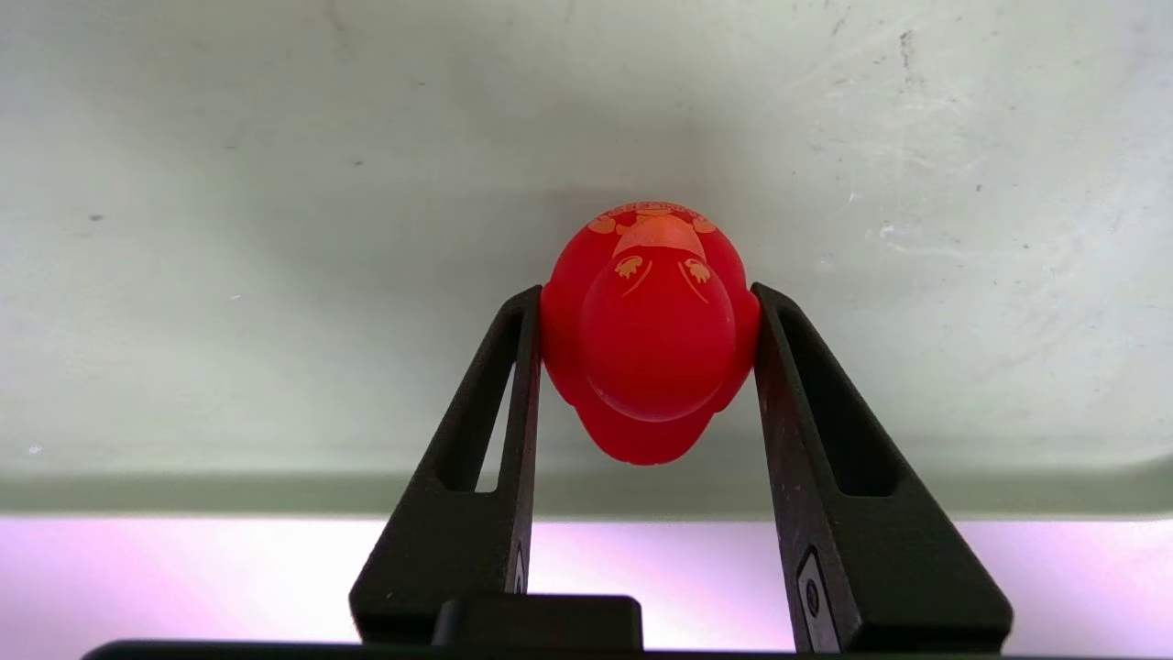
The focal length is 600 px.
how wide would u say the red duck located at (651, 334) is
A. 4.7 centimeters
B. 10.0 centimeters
A
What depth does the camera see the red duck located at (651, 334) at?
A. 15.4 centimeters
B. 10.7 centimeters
B
